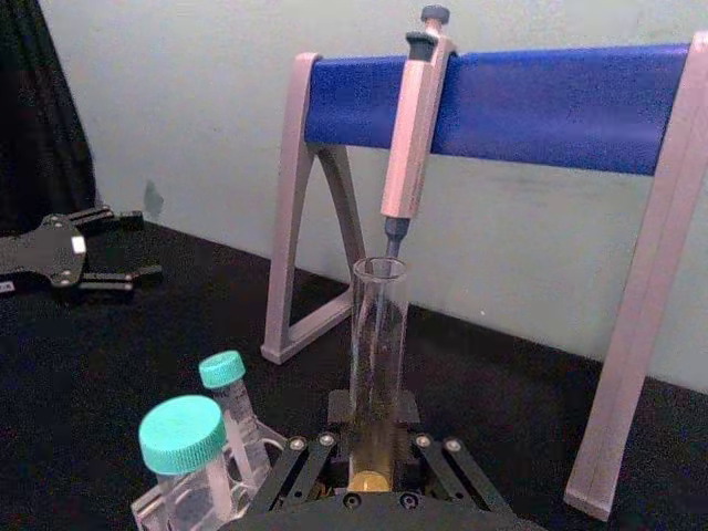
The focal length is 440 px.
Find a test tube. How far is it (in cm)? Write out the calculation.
Position in the image: (379, 309)
Endpoints: (351, 374), (401, 375)
Size in the image = √((401 − 351)² + (375 − 374)²) = 50 px
Physical size ≈ 1.5 cm
Depth = focal length × physical size / size in the image = 440 × 1.5 / 50 = 13.2 cm
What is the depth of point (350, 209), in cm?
45.8
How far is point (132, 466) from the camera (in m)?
0.313
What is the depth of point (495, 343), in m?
0.440
